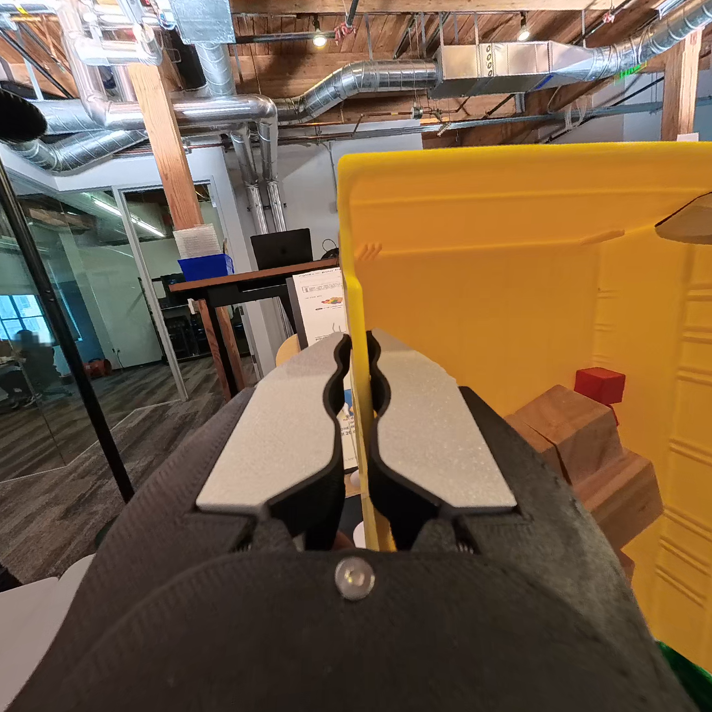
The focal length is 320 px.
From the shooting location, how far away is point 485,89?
10.385 ft

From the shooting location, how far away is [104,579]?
52 mm

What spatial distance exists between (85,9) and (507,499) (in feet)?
10.51

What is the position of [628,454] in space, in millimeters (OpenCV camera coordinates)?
(167, 61, 195)

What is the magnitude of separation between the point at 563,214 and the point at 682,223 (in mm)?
53

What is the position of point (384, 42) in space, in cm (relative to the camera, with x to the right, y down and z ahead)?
(29.3, -340.2, 345.2)

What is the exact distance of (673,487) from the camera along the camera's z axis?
0.20m

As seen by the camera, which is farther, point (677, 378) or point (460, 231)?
point (677, 378)

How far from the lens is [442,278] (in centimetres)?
19.4

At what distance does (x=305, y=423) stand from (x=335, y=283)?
0.53m

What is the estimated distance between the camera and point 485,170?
0.393ft

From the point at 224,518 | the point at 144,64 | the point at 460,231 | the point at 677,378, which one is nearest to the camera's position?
the point at 224,518

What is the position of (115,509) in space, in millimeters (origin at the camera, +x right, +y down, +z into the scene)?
(-1441, 915, 1889)

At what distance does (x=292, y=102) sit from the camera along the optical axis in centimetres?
306.8

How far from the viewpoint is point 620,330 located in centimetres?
20.8

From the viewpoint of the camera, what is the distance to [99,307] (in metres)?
3.45

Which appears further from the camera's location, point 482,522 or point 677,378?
point 677,378

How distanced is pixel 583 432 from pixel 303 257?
1.79 m

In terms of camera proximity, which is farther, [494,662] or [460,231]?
[460,231]

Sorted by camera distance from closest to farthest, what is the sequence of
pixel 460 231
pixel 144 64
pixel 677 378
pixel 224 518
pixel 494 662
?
pixel 494 662 → pixel 224 518 → pixel 460 231 → pixel 677 378 → pixel 144 64

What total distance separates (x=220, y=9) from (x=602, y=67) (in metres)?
3.67

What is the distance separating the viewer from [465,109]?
4644mm

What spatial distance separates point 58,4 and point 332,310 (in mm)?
2816
